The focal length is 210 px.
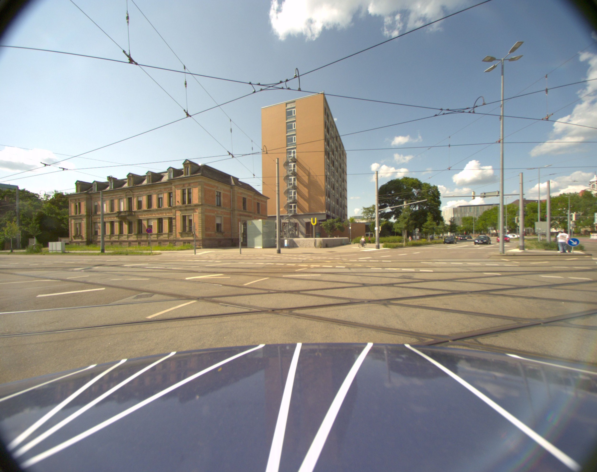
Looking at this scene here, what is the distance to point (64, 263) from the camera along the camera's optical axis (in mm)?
15558

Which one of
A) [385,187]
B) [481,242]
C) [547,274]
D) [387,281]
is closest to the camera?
[387,281]

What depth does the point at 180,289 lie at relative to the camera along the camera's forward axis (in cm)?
691

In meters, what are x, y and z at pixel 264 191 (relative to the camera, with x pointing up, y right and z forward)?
(13.17, -9.76, 58.82)

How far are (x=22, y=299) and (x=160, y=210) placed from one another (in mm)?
33594

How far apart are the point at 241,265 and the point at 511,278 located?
41.2 feet

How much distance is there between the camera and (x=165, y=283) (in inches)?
311

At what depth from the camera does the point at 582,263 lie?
12218 mm

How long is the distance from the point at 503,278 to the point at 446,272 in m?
1.91

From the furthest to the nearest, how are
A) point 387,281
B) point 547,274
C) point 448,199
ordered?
point 448,199
point 547,274
point 387,281

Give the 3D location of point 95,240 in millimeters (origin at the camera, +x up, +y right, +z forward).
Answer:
(-422, -40693, 41762)

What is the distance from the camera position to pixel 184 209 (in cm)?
3207

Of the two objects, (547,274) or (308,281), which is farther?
(547,274)

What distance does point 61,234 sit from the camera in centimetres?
4952

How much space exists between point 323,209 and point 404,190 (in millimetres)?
28353

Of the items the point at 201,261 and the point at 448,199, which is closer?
the point at 201,261

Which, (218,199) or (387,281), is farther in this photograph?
(218,199)

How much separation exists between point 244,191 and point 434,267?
3502 centimetres

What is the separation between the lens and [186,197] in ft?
107

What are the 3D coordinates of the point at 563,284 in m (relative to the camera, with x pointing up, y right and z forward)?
(-1.56, 8.97, 7.12)

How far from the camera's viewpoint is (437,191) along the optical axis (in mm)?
57683

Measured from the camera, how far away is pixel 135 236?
123 ft

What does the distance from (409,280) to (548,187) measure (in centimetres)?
2751
